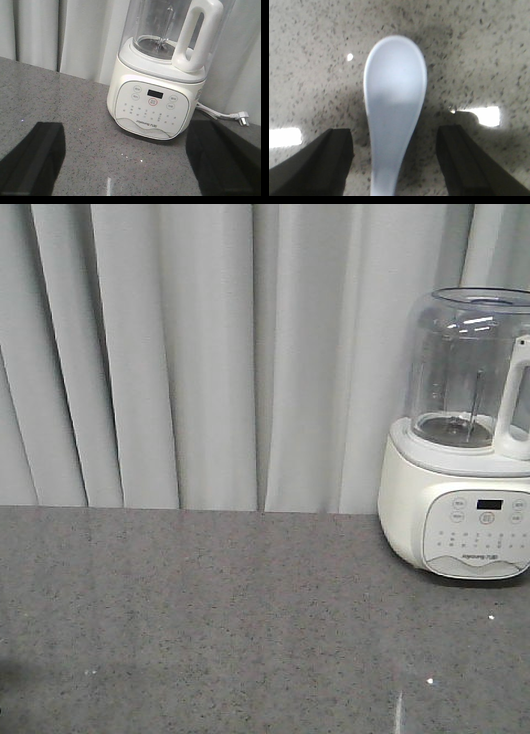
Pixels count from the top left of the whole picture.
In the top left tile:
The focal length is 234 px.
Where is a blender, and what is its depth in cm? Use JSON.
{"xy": [160, 97], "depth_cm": 46.5}
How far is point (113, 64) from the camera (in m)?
0.666
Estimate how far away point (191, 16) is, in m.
0.449
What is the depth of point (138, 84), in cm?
46.3
